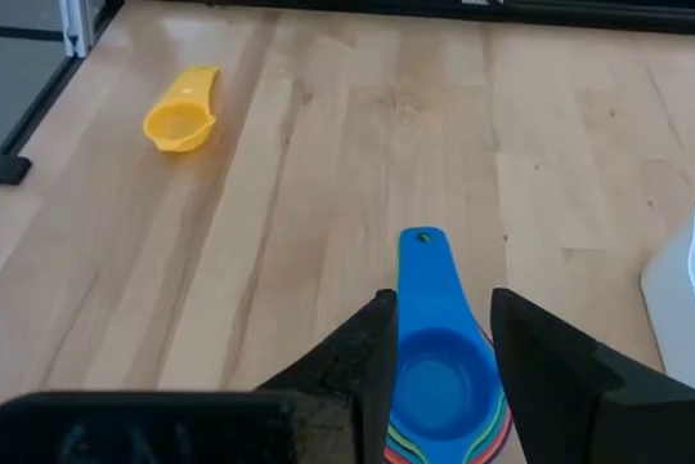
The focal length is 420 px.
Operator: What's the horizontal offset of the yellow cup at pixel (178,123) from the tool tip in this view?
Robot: left 20.6 cm
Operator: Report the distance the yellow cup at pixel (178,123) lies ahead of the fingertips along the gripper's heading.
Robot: around 27.4 cm
